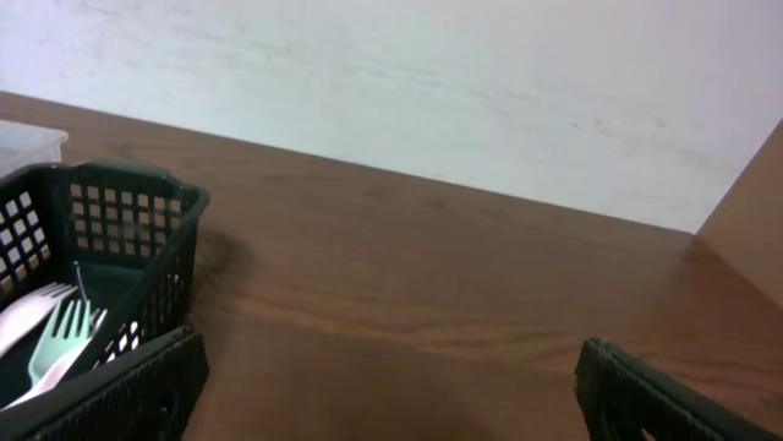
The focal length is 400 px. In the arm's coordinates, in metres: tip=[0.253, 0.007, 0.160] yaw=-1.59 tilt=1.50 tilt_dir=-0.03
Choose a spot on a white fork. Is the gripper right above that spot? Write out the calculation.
White fork: pixel (31, 308)
Spot straight below the gripper: below the image
Error right in the image ≈ -0.226 m
Error up in the image ≈ 0.137 m
Image right, in the arm's axes = (cos(yaw), sin(yaw)) = (cos(-1.59), sin(-1.59)) = (-0.019, -1.000)
Image up, in the arm's axes = (-sin(yaw), cos(yaw)) = (1.000, -0.019)
Move = error right * image right + error up * image up = -0.226 * (-0.019, -1.000) + 0.137 * (1.000, -0.019) = (0.141, 0.223) m
New position = tip + move = (0.253, 0.007) + (0.141, 0.223) = (0.394, 0.230) m
Distance to move = sqrt(0.141^2 + 0.223^2) = 0.264 m
Lined up (within 0.02 m)? 0.264 >= 0.02, so no
